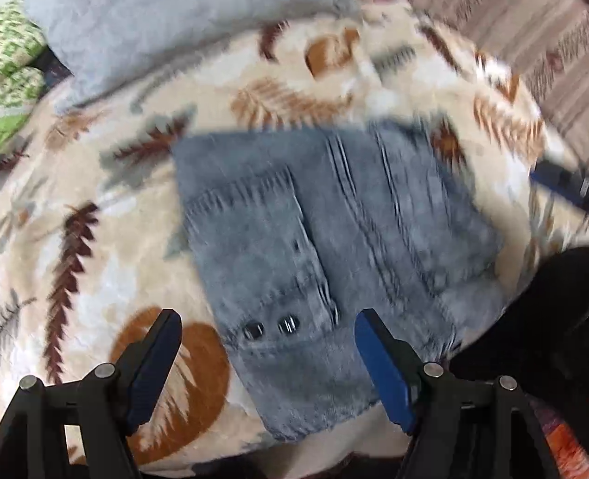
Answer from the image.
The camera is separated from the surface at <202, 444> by 0.180 metres.
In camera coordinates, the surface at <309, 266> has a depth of 0.195 metres.
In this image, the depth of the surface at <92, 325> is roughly 0.203 metres.
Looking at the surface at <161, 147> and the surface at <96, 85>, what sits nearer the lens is the surface at <161, 147>.
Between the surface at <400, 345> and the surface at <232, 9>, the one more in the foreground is the surface at <400, 345>.
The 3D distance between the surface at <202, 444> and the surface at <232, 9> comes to 0.618 metres.
